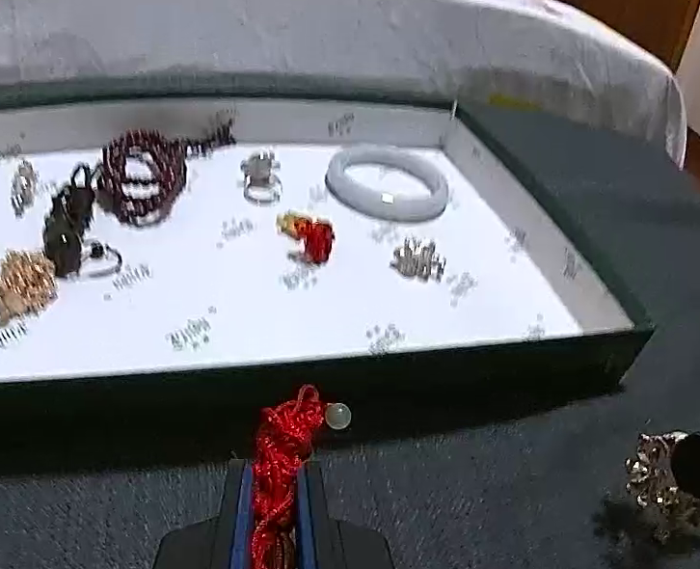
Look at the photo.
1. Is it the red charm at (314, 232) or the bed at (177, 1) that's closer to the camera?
The red charm
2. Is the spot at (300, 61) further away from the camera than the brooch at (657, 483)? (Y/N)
Y
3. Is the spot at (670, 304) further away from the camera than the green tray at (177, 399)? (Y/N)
Y
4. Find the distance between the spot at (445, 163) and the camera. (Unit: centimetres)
Approximately 36.9 centimetres
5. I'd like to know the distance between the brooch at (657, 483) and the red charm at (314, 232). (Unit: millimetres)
Approximately 172 millimetres
